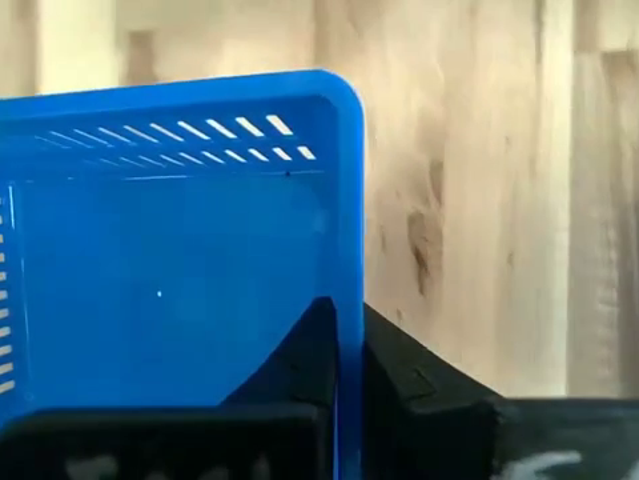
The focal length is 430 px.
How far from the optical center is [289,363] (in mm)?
69

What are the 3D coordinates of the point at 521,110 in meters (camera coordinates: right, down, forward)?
(0.074, -0.048, 0.162)

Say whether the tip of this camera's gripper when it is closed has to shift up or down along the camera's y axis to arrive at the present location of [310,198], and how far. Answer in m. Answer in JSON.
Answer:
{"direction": "up", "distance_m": 0.033}

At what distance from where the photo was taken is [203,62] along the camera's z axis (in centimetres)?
17.8

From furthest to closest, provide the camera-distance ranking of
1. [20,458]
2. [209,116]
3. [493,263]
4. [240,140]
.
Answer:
[493,263] → [240,140] → [209,116] → [20,458]

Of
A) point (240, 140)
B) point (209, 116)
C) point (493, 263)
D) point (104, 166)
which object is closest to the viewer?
point (209, 116)

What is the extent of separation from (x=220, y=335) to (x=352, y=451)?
0.307 ft

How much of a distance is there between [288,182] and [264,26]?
71 mm

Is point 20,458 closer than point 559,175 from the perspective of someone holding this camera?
Yes

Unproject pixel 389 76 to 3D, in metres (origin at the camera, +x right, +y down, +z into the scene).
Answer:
(0.027, -0.063, 0.168)

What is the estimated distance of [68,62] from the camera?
0.187 m

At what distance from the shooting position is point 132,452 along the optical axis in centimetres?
3.4

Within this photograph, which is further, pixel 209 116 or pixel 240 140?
pixel 240 140

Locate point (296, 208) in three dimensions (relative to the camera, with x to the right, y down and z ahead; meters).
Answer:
(-0.008, -0.011, 0.155)

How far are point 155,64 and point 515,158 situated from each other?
15.1 centimetres

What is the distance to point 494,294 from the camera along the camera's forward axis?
0.163 m

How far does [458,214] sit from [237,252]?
0.276 ft

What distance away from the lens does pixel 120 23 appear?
183 millimetres

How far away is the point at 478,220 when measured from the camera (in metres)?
0.164

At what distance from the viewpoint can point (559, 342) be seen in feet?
0.524

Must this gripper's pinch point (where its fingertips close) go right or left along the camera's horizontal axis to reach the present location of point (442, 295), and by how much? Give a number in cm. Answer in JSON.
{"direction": "right", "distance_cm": 4.1}

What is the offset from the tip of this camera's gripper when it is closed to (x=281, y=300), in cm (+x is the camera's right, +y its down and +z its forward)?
(-1.9, 0.4, 4.9)

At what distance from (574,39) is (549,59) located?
1.1cm

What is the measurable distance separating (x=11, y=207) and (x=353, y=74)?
0.149 metres

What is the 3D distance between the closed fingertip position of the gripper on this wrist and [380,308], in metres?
0.062

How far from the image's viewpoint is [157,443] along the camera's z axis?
3.4 centimetres
